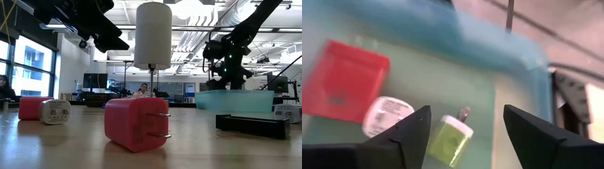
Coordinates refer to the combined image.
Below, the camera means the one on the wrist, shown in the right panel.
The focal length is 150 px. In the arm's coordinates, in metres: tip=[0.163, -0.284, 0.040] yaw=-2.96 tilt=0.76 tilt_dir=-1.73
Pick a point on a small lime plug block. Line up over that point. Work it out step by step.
Small lime plug block: at (452, 137)
Where the gripper would land: (458, 116)
Gap right in the image ≈ -0.005 m
Gap up in the image ≈ -0.018 m
Image right, in the arm's axes = (cos(yaw), sin(yaw)) = (cos(-2.96), sin(-2.96)) = (-0.984, -0.181)
Image up, in the arm's axes = (-sin(yaw), cos(yaw)) = (0.181, -0.984)
Move = gap right * image right + gap up * image up = -0.005 * (-0.984, -0.181) + (-0.018) * (0.181, -0.984) = (0.002, 0.019) m
Target = tip + move = (0.163, -0.284) + (0.002, 0.019) = (0.165, -0.265) m
Distance to move = sqrt(0.002^2 + 0.019^2) = 0.019 m
Already lined up (within 0.02 m)? 0.019 < 0.02, so yes
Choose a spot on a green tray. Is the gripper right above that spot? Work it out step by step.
Green tray: at (514, 94)
Where the gripper would land: (458, 116)
Gap right in the image ≈ 0.085 m
Gap up in the image ≈ 0.035 m
Image right, in the arm's axes = (cos(yaw), sin(yaw)) = (cos(-2.96), sin(-2.96)) = (-0.984, -0.181)
Image up, in the arm's axes = (-sin(yaw), cos(yaw)) = (0.181, -0.984)
Move = gap right * image right + gap up * image up = 0.085 * (-0.984, -0.181) + 0.035 * (0.181, -0.984) = (-0.077, -0.050) m
Target = tip + move = (0.163, -0.284) + (-0.077, -0.050) = (0.086, -0.334) m
Distance to move = sqrt((-0.077)^2 + (-0.050)^2) = 0.092 m
Lined up (within 0.02 m)? 0.092 >= 0.02, so no
